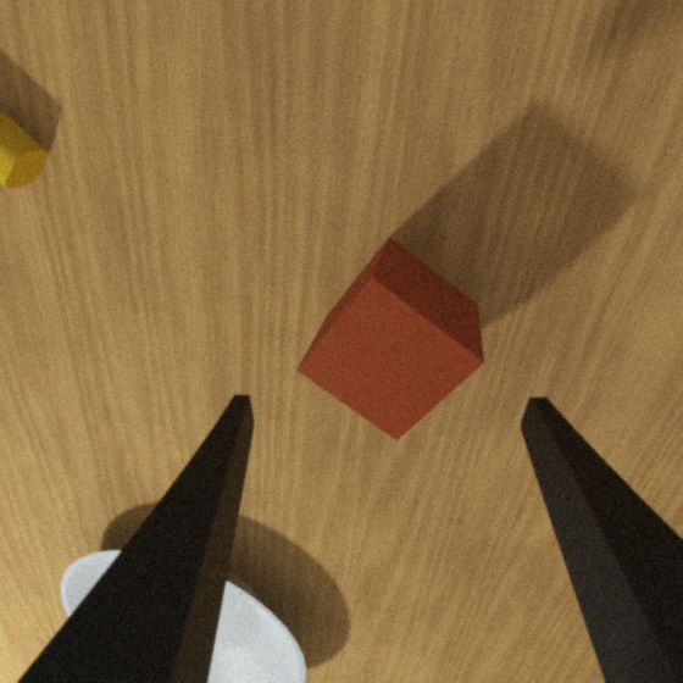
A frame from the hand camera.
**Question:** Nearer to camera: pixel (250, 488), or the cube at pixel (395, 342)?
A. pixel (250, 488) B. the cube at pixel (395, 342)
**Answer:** B

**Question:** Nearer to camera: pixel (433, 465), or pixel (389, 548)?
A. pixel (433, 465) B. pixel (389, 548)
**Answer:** A

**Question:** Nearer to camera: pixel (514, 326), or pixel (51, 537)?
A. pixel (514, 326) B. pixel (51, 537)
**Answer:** A

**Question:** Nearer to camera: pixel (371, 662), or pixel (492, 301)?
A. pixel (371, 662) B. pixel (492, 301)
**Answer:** B

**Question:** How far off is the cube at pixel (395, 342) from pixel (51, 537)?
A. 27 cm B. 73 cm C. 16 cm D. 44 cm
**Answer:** A

